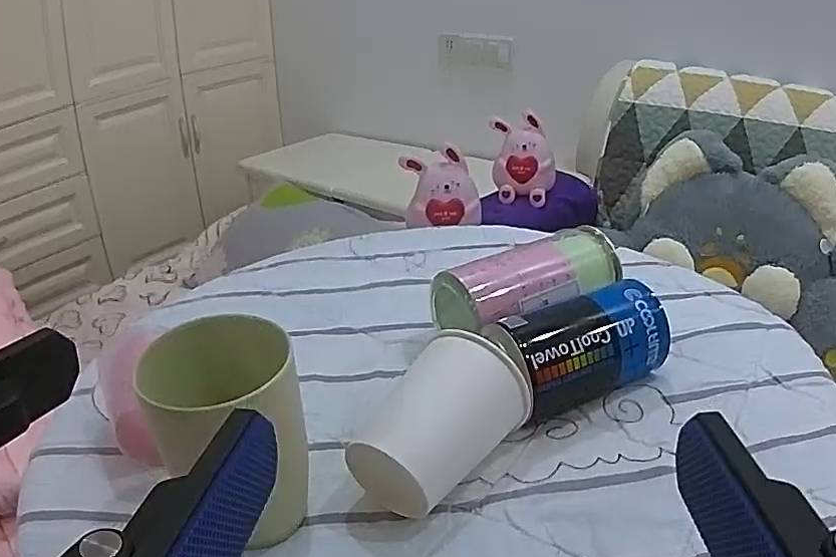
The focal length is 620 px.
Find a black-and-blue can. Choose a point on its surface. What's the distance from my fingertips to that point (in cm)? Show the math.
Where the fingertips would meet: at (479, 431), depth ≈ 12.9 cm
Black-and-blue can: at (582, 348), depth ≈ 35.1 cm
Forward = object depth − fingertip depth = 35.1 − 12.9 = 22.2 cm
Right of the fingertips ≈ 6.1 cm
Down from the fingertips ≈ 1.4 cm
Distance = √(forward² + right² + down²) = √(22.2² + 6.1² + 1.4²) = 23.1 cm
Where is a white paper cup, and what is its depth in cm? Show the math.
Location: (460, 397)
Opposite edges: (367, 492), (506, 353)
Size in pixels = √((506 − 367)² + (492 − 353)²) = 197 px
True size ≈ 10.3 cm
Distance = focal length × true size / size in pixels = 620 × 10.3 / 197 = 32.4 cm
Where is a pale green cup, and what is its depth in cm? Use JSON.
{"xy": [203, 370], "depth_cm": 29.0}
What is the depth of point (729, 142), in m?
1.025
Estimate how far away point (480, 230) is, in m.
0.630
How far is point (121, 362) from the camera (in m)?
0.328
